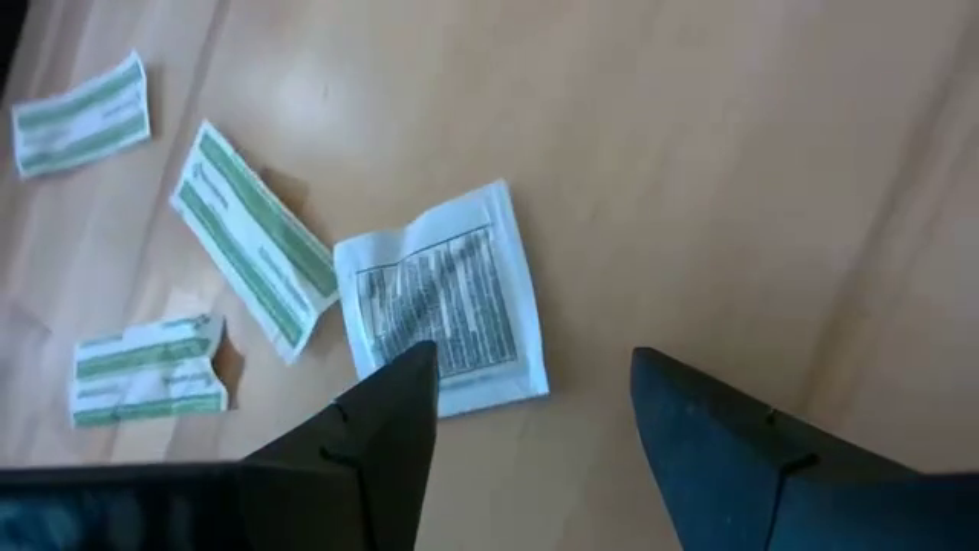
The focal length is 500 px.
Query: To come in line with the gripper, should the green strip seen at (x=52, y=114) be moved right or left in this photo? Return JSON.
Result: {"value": "right"}
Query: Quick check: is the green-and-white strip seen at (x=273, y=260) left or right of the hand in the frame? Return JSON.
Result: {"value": "left"}
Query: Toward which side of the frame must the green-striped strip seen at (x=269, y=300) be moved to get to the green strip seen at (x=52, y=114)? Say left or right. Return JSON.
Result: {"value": "left"}
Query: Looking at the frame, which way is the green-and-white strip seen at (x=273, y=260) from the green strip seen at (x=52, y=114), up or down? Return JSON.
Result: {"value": "down"}
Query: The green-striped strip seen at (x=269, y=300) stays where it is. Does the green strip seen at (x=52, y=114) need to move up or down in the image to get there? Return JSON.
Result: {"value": "down"}
